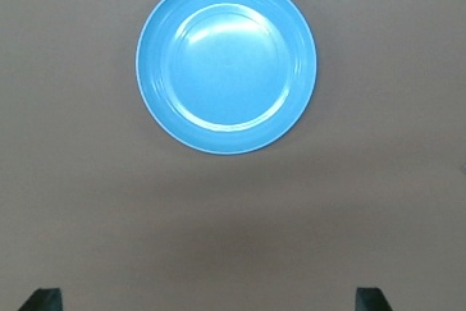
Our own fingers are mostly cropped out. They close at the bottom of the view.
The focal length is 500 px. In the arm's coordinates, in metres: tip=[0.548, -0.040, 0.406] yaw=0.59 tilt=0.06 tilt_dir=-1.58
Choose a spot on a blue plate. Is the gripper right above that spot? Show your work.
Blue plate: at (225, 55)
Where the gripper would land: (245, 117)
Gap right in the picture ≈ -0.021 m
Gap up in the picture ≈ 0.069 m
Picture right, in the arm's axes = (cos(yaw), sin(yaw)) = (cos(0.59), sin(0.59)) = (0.831, 0.556)
Picture up, in the arm's axes = (-sin(yaw), cos(yaw)) = (-0.556, 0.831)
Move = gap right × picture right + gap up × picture up = -0.021 × (0.831, 0.556) + 0.069 × (-0.556, 0.831) = (-0.056, 0.046) m
Goal = tip + move = (0.548, -0.040) + (-0.056, 0.046) = (0.492, 0.006) m
Length of the move = √((-0.056)² + 0.046²) = 0.072 m
Lined up (within 0.02 m)? 0.072 ≥ 0.02, so no
